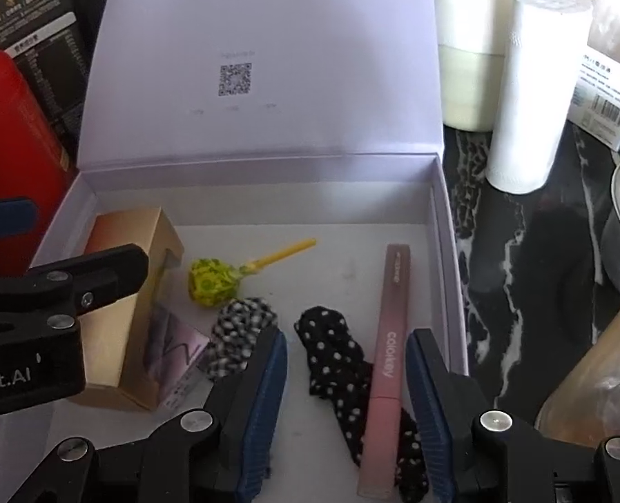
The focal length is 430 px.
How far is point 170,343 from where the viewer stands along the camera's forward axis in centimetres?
20.7

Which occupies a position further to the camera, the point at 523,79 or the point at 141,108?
the point at 141,108

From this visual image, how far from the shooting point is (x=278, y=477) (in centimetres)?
17.8

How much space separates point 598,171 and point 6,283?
342mm

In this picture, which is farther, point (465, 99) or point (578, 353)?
point (465, 99)

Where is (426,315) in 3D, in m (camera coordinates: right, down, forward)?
(0.060, 0.034, 0.213)

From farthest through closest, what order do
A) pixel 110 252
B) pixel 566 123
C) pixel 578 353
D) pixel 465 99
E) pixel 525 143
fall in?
pixel 566 123
pixel 465 99
pixel 525 143
pixel 578 353
pixel 110 252

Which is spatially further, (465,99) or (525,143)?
(465,99)

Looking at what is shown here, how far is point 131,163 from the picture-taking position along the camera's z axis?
23.6 cm

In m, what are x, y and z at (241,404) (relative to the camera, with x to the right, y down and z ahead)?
(-0.015, 0.034, 0.089)

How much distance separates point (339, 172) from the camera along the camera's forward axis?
0.222 meters

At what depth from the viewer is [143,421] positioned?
0.202m

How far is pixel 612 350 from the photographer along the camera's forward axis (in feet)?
0.326

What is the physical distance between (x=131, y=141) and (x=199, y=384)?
14.5 centimetres

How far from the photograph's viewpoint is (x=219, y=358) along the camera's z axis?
0.623ft

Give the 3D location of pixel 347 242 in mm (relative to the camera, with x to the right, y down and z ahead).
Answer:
(22, -5, 247)

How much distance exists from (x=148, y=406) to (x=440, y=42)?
26.2cm

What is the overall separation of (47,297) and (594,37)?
0.362 meters

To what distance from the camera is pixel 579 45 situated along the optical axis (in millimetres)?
169

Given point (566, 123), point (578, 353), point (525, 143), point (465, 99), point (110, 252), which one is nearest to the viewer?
point (110, 252)

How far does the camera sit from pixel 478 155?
0.280 metres

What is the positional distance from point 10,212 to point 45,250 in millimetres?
52

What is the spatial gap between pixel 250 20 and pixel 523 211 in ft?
0.678
